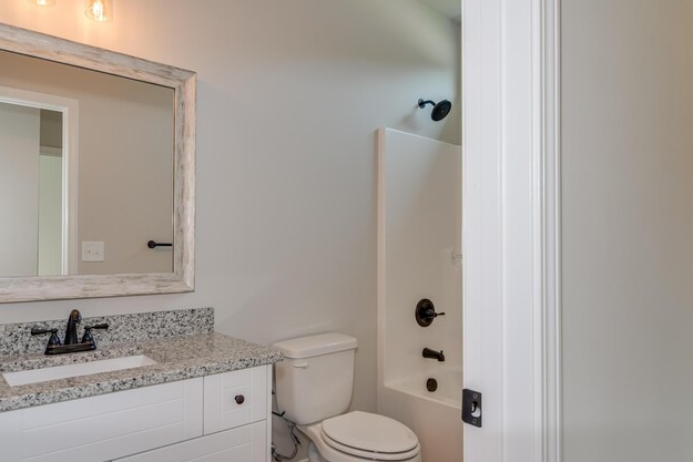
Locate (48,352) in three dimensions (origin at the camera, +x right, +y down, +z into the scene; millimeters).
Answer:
(-972, 398, 1596)

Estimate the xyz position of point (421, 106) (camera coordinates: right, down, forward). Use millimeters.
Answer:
(488, -804, 3155)

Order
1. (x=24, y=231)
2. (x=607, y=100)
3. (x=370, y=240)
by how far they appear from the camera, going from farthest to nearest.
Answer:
(x=370, y=240) → (x=24, y=231) → (x=607, y=100)

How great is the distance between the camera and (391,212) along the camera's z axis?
2.87m

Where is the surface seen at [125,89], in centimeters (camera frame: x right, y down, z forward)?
(-84, -54, 187)

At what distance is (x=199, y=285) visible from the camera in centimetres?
203

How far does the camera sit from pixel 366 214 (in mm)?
2783

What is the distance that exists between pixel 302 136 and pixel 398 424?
4.73ft

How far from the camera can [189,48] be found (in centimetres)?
202

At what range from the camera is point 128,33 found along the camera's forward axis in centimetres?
184

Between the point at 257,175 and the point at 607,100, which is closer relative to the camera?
the point at 607,100

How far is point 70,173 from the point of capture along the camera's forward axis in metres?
1.77

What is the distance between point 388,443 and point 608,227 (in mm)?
1322

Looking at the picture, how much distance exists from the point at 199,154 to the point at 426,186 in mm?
1538

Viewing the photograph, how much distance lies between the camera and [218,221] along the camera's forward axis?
2.11 metres

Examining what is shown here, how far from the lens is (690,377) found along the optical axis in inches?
57.4

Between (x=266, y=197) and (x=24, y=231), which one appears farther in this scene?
(x=266, y=197)

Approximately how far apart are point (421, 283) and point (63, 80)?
84.7 inches

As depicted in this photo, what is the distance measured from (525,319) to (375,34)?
8.06ft

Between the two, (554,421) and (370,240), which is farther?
(370,240)

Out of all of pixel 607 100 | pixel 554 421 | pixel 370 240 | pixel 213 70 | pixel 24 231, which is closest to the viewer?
pixel 554 421

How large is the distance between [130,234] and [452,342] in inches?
83.7

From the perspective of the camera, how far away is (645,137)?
1.22 metres
